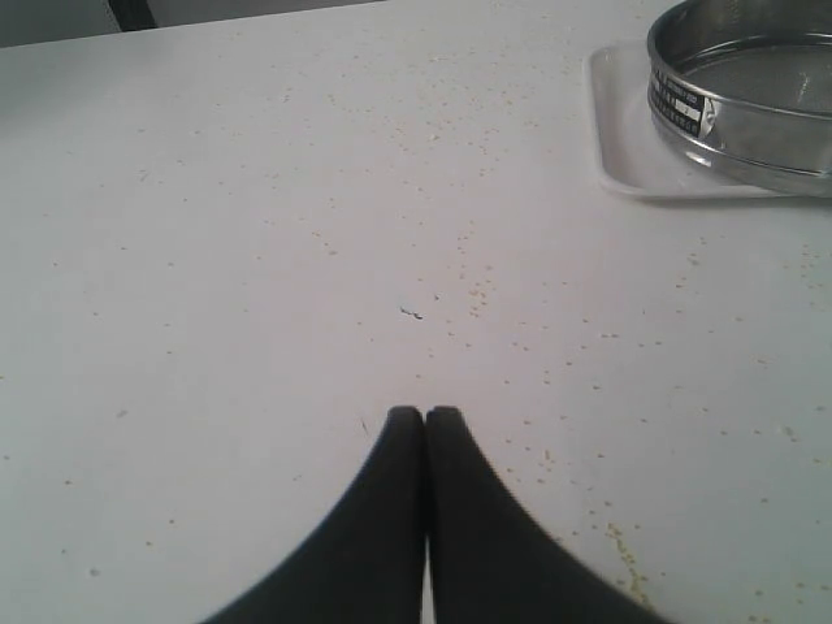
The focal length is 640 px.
Would you say the sieve at x=728, y=129 is left or right of the gripper? Answer: right
The tray at x=623, y=156: still ahead of the fingertips after they advance 20 in in the direction they face? (Y/N) Answer: N
Where do I need to move, side to side and up and down, to be pointing at the tray at x=623, y=156, in inches? Answer: 5.2 in right; 0.1 in up
Along the line the hand is pointing, how far ahead of the fingertips does the sieve at x=728, y=129 lie, in inches? Answer: ~10.0 in
